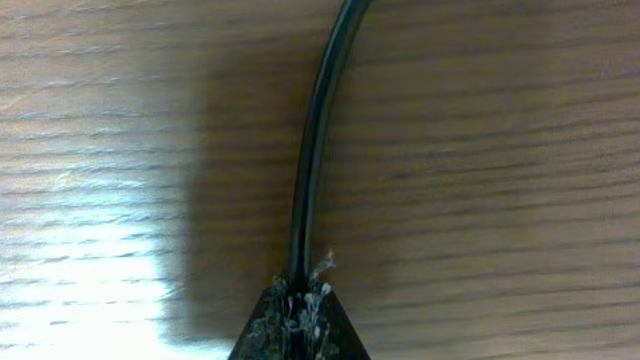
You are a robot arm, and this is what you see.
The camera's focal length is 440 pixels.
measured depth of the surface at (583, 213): 4 in.
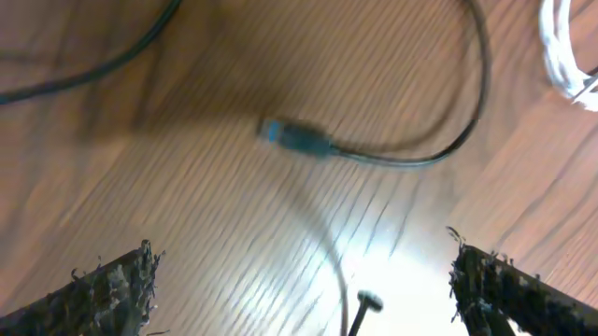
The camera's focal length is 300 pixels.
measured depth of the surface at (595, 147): 8 in.
